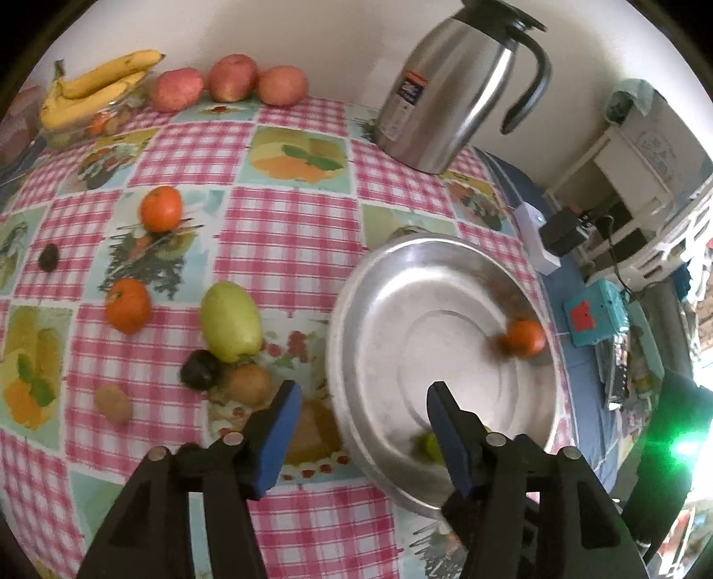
Q: Is point 257,531 or point 473,199 the nearer one?
A: Point 257,531.
Q: Is the dark fruit seen at 199,375 or point 246,171 the nearer one?
A: The dark fruit seen at 199,375.
Q: Is point 589,356 or point 409,486 the nearer one?
A: Point 409,486.
Q: Calculate the distance from the dark fruit seen at 199,375 to point 376,252.
A: About 14.6 centimeters.
Q: Estimate the distance from the camera to point 412,340.
A: About 21.8 centimeters.
Q: Estimate how far from the lens point 376,252 is.
A: About 19.7 centimeters.
Q: Please estimate how far point 589,356 lies from point 412,340.
A: About 34.0 centimeters.
